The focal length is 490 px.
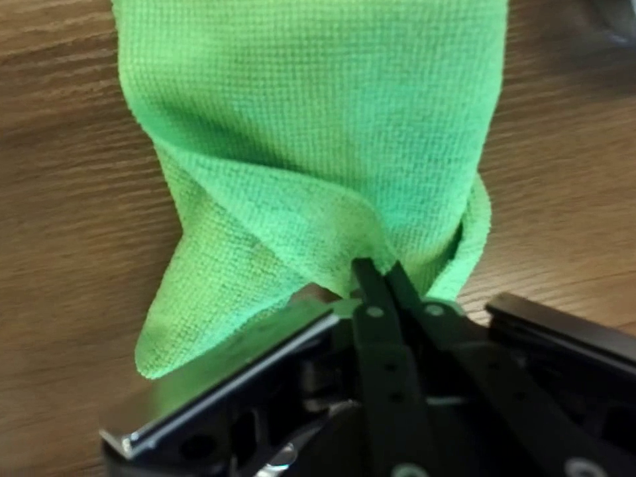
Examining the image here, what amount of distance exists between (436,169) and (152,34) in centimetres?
9.5

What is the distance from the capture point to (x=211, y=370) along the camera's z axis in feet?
0.324

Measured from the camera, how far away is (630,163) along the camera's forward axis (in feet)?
0.677

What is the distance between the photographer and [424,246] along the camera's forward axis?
0.553 feet

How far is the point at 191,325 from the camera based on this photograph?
7.15 inches

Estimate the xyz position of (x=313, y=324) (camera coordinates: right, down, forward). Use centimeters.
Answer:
(-0.1, 2.0, 11.2)

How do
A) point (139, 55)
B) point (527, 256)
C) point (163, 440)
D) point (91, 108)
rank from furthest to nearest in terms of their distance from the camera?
1. point (527, 256)
2. point (91, 108)
3. point (139, 55)
4. point (163, 440)

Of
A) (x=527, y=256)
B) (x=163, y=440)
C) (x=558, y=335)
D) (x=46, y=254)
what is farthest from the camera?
(x=527, y=256)

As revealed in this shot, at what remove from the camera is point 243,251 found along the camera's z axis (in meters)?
0.175

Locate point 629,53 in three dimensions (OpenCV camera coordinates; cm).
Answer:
(11.6, -6.9, 18.6)

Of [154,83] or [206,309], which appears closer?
[154,83]

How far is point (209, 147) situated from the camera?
0.154 metres

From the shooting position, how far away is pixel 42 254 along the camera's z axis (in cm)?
19.1

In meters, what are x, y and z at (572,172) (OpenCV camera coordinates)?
(0.105, -0.027, 0.205)

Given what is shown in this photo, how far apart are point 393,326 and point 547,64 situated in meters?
0.126

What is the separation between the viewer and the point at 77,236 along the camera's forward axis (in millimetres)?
190

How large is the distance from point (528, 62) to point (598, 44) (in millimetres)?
27

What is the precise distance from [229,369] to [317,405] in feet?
0.109

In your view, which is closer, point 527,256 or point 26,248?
point 26,248

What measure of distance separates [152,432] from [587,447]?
7.2 cm

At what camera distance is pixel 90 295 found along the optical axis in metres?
0.201

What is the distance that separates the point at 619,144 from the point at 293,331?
0.554 feet

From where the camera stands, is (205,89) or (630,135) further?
(630,135)
